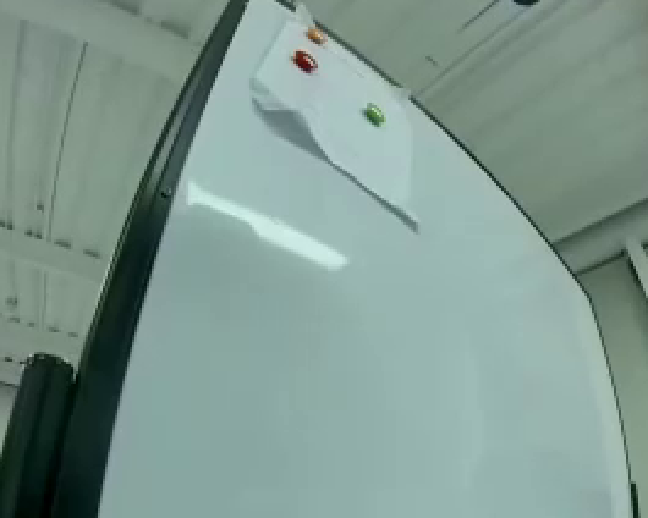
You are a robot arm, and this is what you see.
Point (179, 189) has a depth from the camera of 20.9 centimetres.
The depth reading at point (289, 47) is 41.2 centimetres.
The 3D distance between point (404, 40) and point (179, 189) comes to 168.9 centimetres.
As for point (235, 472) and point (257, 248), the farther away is point (257, 248).
